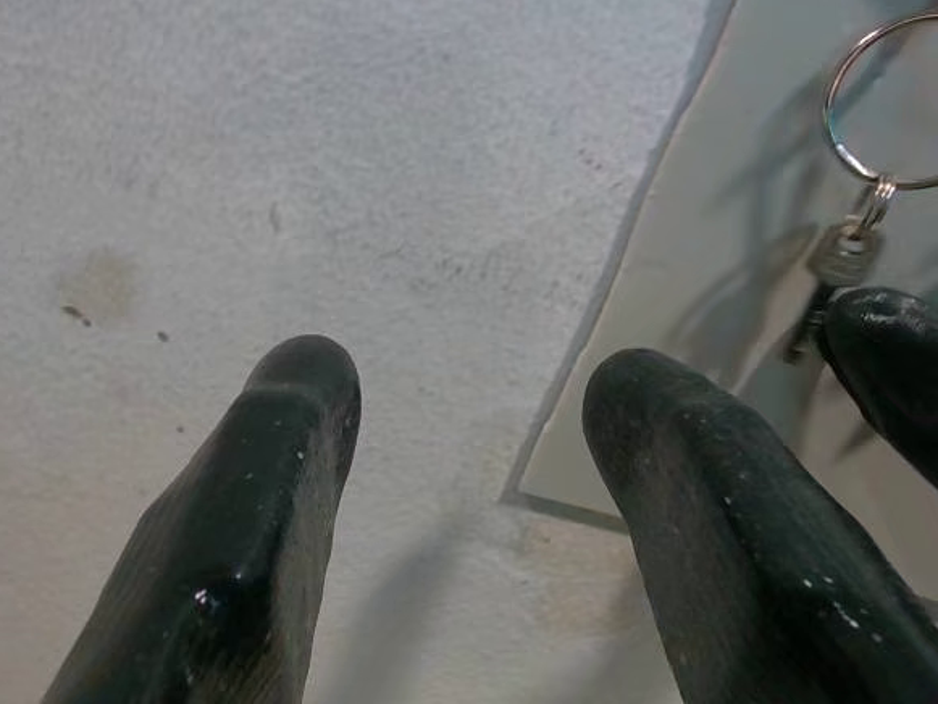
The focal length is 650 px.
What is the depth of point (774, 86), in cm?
16.5
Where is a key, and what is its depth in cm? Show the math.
Position in the image: (846, 252)
Edges: (785, 354), (860, 230)
Span in the image = √((860 − 785)² + (354 − 230)²) = 145 px
True span ≈ 4.0 cm
Distance = focal length × true span / span in the image = 650 × 4.0 / 145 = 17.9 cm
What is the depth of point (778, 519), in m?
0.061
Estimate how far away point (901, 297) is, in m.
0.161
